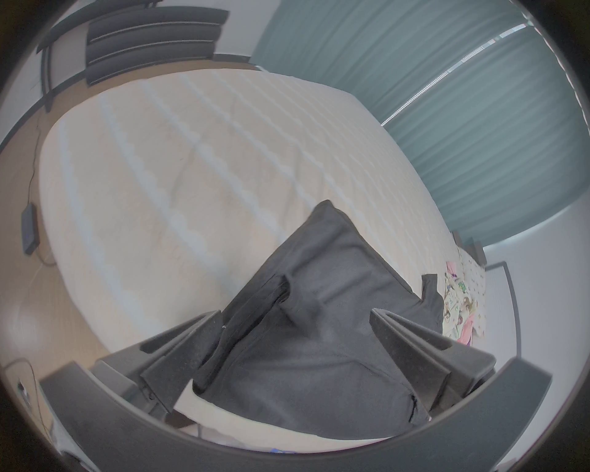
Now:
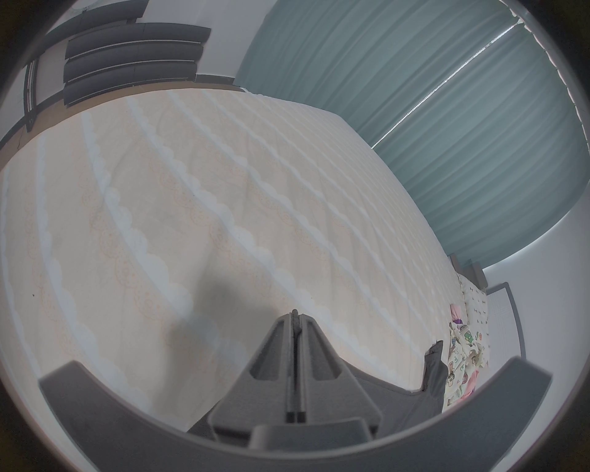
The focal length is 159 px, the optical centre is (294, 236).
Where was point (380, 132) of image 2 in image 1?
[390, 112]
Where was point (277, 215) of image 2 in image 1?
[322, 151]
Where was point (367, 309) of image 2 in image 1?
[375, 214]
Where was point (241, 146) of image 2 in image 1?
[294, 113]
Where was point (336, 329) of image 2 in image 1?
[357, 213]
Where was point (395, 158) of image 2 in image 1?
[403, 136]
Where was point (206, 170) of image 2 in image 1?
[281, 123]
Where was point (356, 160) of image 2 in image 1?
[367, 132]
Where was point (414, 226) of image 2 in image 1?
[414, 190]
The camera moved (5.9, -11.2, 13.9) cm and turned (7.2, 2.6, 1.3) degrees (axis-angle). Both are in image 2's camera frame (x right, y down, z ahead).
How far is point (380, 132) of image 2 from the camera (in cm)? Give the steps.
Same point in image 1: (390, 112)
Lens distortion: too large to triangulate
Depth by eye ≈ 108.1 cm
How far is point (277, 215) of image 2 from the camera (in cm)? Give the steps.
Same point in image 1: (322, 151)
Lens distortion: too large to triangulate
Depth by eye ≈ 18.7 cm
